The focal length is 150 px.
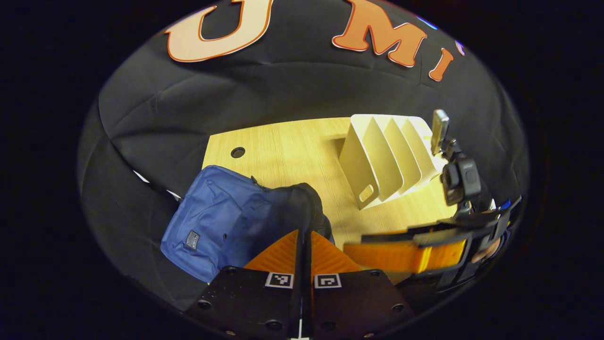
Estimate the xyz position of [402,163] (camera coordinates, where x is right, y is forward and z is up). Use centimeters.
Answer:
(31.5, 39.7, 4.4)

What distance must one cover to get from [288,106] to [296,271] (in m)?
0.590

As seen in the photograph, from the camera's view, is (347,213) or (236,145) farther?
(236,145)

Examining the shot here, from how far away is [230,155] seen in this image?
1.796 feet

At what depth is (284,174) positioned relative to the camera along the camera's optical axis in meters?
0.499

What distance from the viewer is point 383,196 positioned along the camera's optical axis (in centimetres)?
41.4

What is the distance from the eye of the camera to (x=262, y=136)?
23.72 inches

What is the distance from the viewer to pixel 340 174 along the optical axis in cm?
50.3

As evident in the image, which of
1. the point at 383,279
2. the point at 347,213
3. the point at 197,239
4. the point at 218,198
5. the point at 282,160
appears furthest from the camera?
the point at 282,160

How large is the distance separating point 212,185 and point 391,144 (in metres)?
0.553

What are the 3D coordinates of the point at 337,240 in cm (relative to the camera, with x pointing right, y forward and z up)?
(9.7, 37.5, -20.4)

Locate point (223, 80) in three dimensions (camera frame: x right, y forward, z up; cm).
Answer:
(-24.1, 33.1, 33.2)

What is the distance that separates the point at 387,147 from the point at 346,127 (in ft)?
1.074

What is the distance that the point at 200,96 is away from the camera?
35.4cm

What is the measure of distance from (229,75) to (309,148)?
16.29 inches

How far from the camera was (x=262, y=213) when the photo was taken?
1.044 ft

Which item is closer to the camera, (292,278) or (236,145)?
(292,278)

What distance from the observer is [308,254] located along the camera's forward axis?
0.099 meters

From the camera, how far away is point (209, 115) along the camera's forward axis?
45.9 centimetres

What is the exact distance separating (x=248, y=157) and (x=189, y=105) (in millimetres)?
331

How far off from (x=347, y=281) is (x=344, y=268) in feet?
0.059

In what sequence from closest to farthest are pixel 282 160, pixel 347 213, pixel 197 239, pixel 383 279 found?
pixel 383 279
pixel 197 239
pixel 347 213
pixel 282 160
